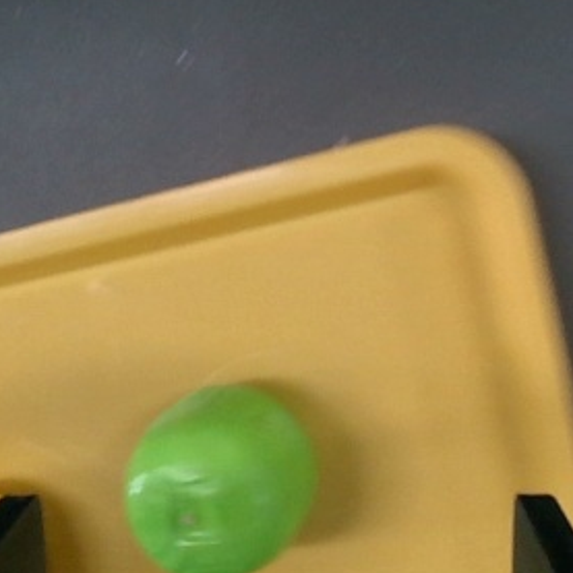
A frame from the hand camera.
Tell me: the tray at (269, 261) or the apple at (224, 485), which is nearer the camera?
The apple

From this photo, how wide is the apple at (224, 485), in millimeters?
79 mm

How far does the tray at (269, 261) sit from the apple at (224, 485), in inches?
3.9 in

